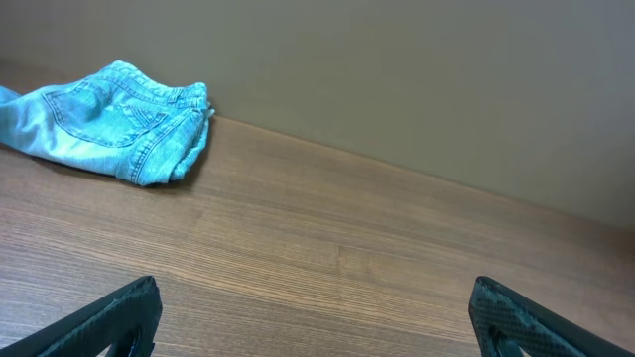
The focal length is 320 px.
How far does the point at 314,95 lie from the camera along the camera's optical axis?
566 mm

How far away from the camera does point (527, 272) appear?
460mm

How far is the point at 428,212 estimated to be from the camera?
20.45 inches

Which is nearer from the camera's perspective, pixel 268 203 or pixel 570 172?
pixel 268 203

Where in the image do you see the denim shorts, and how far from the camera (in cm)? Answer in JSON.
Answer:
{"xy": [110, 119], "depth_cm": 43.0}

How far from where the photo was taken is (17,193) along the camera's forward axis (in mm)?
308

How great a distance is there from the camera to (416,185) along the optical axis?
588 mm

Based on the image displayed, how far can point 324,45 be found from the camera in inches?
20.49

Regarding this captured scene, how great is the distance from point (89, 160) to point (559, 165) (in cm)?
78.1

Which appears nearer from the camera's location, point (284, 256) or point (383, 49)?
point (284, 256)

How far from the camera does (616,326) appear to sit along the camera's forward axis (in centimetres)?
41.7

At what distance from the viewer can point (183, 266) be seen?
29.7 cm

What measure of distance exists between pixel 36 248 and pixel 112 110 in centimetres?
24.1

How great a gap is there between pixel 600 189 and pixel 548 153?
164 mm

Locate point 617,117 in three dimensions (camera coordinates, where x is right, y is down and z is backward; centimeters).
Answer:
(54.1, -11.3, -57.5)

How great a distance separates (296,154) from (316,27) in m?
0.206

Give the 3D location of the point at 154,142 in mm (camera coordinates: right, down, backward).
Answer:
(-193, -44, -377)
